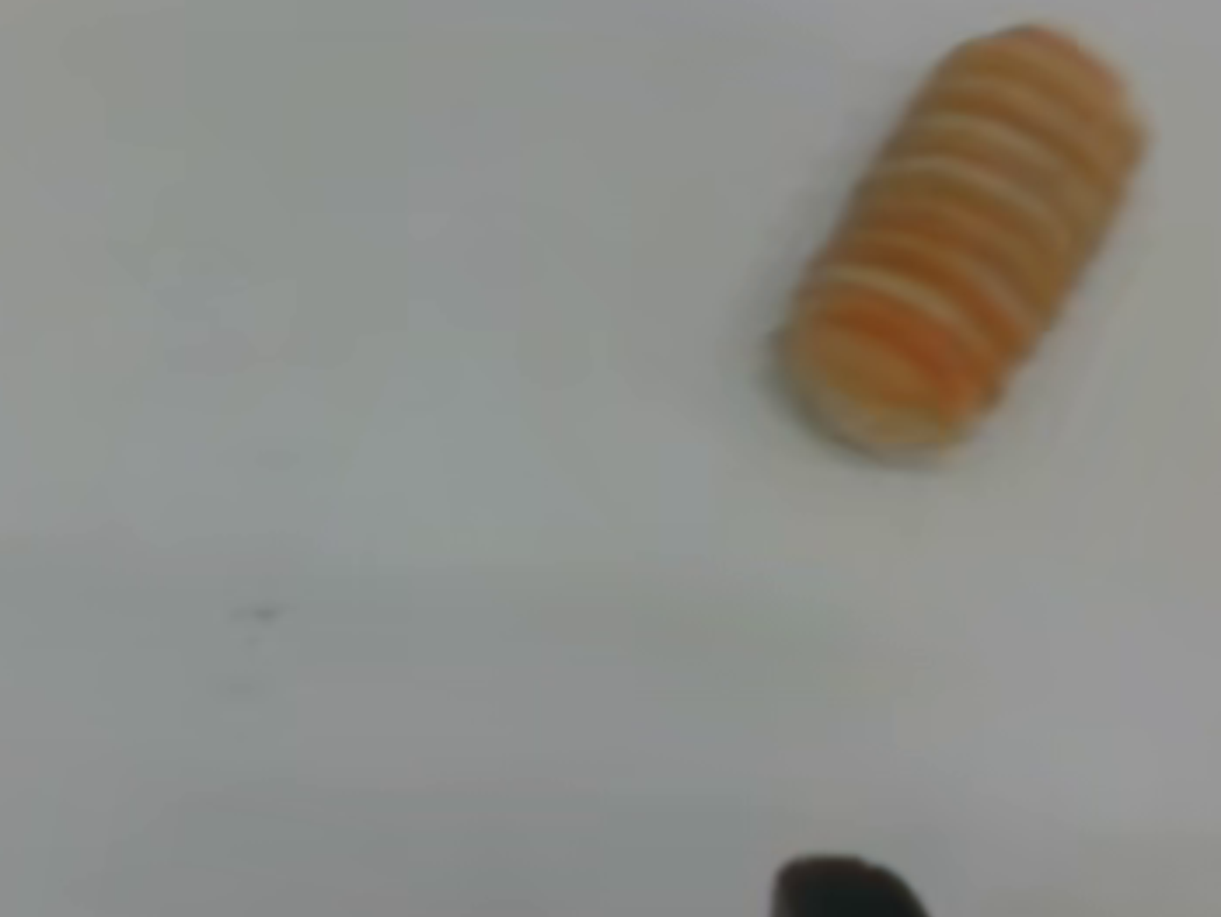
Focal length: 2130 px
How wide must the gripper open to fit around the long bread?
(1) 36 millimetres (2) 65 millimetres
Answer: (2) 65 millimetres
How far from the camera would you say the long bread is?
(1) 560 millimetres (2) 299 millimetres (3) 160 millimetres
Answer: (1) 560 millimetres
